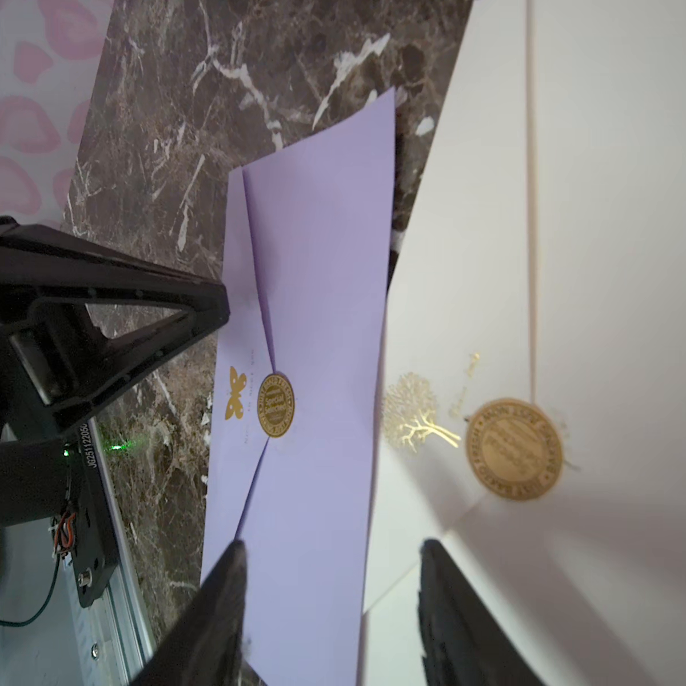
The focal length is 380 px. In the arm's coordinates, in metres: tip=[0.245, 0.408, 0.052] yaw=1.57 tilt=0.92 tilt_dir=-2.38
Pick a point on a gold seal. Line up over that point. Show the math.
Gold seal: pixel (515, 449)
Spot straight below the gripper: (413, 527)
Gap right in the picture ≈ 0.033 m
Gap up in the picture ≈ 0.026 m
Picture right, in the arm's axes = (cos(yaw), sin(yaw)) = (cos(1.57), sin(1.57)) = (0.001, 1.000)
Picture up, in the arm's axes = (-sin(yaw), cos(yaw)) = (-1.000, 0.001)
Move = gap right × picture right + gap up × picture up = 0.033 × (0.001, 1.000) + 0.026 × (-1.000, 0.001) = (-0.026, 0.033) m
Goal = tip + move = (0.245, 0.408) + (-0.026, 0.033) = (0.219, 0.441) m
Length of the move = √((-0.026)² + 0.033²) = 0.042 m
Lined up before moving (within 0.02 m)? 0.042 ≥ 0.02, so no
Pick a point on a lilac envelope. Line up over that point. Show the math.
Lilac envelope: pixel (309, 198)
Spot straight below the gripper: (413, 527)
Gap right in the picture ≈ -0.042 m
Gap up in the picture ≈ 0.117 m
Picture right, in the arm's axes = (cos(yaw), sin(yaw)) = (cos(1.57), sin(1.57)) = (0.001, 1.000)
Picture up, in the arm's axes = (-sin(yaw), cos(yaw)) = (-1.000, 0.001)
Move = gap right × picture right + gap up × picture up = -0.042 × (0.001, 1.000) + 0.117 × (-1.000, 0.001) = (-0.117, -0.042) m
Goal = tip + move = (0.245, 0.408) + (-0.117, -0.042) = (0.128, 0.366) m
Length of the move = √((-0.117)² + (-0.042)²) = 0.124 m
Lined up before moving (within 0.02 m)? 0.124 ≥ 0.02, so no
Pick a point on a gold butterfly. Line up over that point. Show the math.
Gold butterfly: pixel (237, 377)
Spot straight below the gripper: (413, 527)
Gap right in the picture ≈ -0.097 m
Gap up in the picture ≈ 0.049 m
Picture right, in the arm's axes = (cos(yaw), sin(yaw)) = (cos(1.57), sin(1.57)) = (0.001, 1.000)
Picture up, in the arm's axes = (-sin(yaw), cos(yaw)) = (-1.000, 0.001)
Move = gap right × picture right + gap up × picture up = -0.097 × (0.001, 1.000) + 0.049 × (-1.000, 0.001) = (-0.049, -0.097) m
Goal = tip + move = (0.245, 0.408) + (-0.049, -0.097) = (0.196, 0.311) m
Length of the move = √((-0.049)² + (-0.097)²) = 0.109 m
Lined up before moving (within 0.02 m)? 0.109 ≥ 0.02, so no
